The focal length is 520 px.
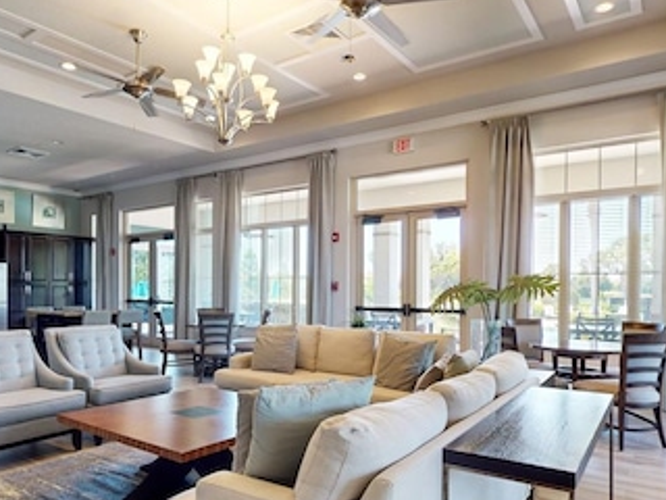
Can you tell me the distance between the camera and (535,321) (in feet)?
17.6

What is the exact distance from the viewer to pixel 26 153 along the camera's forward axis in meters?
8.37

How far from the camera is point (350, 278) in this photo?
23.8 ft

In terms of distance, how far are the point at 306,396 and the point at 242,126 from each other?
3376mm

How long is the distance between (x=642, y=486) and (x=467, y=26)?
13.0 ft

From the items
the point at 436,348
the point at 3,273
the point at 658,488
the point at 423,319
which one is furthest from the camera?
the point at 3,273

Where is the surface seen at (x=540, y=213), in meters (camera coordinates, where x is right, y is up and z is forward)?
(2.37, 0.40, 6.01)

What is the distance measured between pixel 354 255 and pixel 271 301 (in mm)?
1801

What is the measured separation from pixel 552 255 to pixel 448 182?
160 cm

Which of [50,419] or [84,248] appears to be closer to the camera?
[50,419]

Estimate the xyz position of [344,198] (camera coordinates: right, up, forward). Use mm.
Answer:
(158, 699, 7376)

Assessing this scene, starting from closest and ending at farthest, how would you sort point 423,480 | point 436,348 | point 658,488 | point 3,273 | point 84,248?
1. point 423,480
2. point 658,488
3. point 436,348
4. point 3,273
5. point 84,248

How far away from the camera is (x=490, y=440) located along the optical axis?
185cm

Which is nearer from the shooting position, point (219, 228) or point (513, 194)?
point (513, 194)

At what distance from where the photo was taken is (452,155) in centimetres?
653

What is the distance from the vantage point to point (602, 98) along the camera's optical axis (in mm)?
5612

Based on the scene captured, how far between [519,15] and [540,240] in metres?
2.42

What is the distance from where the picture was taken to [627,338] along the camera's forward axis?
394 cm

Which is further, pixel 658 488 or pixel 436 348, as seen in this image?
pixel 436 348

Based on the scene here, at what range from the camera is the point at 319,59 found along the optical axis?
5.53 metres

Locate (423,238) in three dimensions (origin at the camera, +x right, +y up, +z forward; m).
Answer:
(1.20, 0.13, 6.91)

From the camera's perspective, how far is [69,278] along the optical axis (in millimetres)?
10861

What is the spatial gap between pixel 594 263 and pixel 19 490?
18.5 feet
